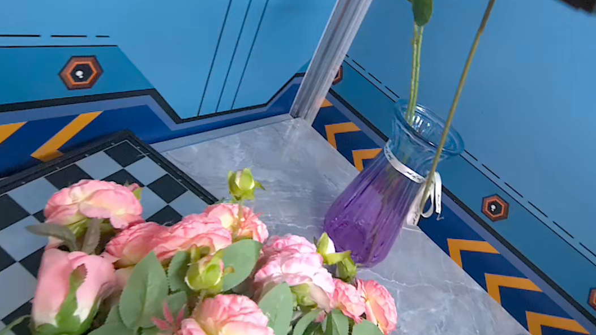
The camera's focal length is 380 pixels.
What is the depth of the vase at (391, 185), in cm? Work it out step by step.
Physical size ≈ 8.3 cm
Edge pixels: (364, 168), (418, 203)
Size in pixels = √((418 - 364)² + (203 - 168)²) = 64 px
Depth = focal length × physical size / size in pixels = 380 × 8.3 / 64 = 49.3 cm
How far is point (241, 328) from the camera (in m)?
0.27
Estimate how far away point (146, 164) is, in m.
0.48
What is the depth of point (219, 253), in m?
0.30
